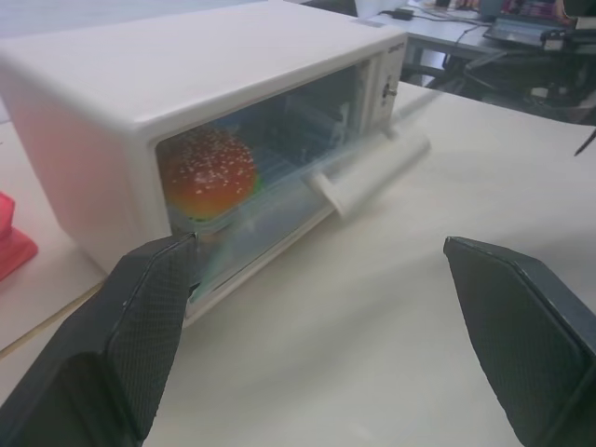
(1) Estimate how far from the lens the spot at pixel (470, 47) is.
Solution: The spot at pixel (470, 47) sits 109.7 cm from the camera.
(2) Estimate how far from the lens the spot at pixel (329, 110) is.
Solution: The spot at pixel (329, 110) sits 37.5 cm from the camera.
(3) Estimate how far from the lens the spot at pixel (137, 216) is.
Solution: The spot at pixel (137, 216) sits 20.9 cm from the camera.
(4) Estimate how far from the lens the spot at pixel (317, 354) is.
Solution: The spot at pixel (317, 354) sits 27.8 cm from the camera.
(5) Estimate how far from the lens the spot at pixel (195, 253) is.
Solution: The spot at pixel (195, 253) sits 9.4 cm from the camera.
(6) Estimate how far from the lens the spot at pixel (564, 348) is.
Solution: The spot at pixel (564, 348) sits 6.1 cm from the camera.
